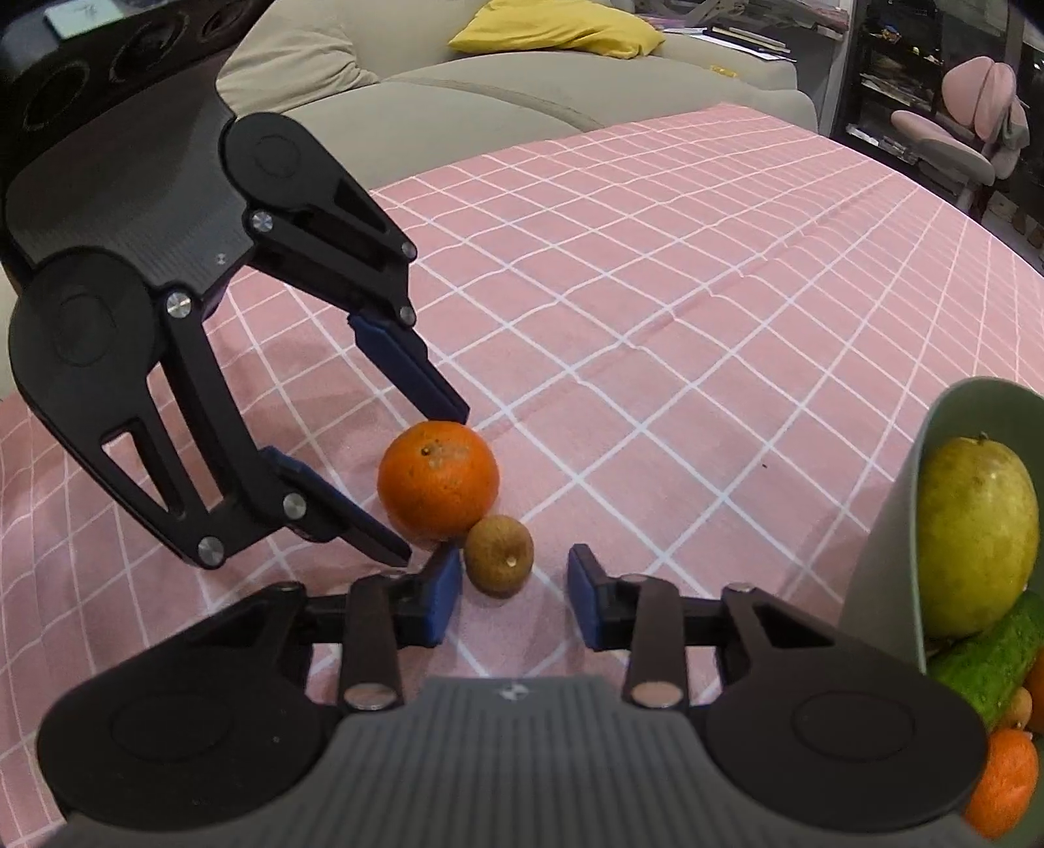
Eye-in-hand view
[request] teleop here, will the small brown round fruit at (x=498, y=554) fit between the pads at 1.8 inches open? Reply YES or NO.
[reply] YES
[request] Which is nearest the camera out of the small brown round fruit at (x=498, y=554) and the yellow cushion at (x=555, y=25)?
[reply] The closer one is the small brown round fruit.
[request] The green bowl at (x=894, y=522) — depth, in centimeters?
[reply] Close to 9.7 centimeters.
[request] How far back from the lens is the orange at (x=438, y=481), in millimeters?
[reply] It's roughly 157 millimeters from the lens.
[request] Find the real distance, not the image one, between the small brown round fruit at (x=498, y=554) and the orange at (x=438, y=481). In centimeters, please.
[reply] Close to 3.0 centimeters.
